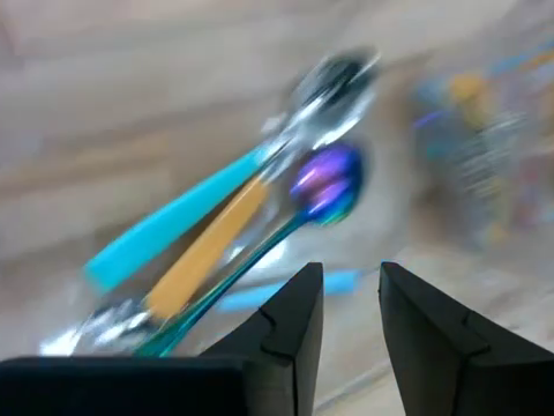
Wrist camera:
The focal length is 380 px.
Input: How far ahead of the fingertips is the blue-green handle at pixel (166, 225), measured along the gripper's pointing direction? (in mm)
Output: 93
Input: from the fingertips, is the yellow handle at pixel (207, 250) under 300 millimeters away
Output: Yes
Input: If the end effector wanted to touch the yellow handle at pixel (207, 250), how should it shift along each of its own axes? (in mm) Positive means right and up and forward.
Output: [-74, -37, 94]
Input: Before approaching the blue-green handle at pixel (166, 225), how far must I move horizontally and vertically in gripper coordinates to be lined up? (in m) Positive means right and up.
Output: [-0.094, -0.022]
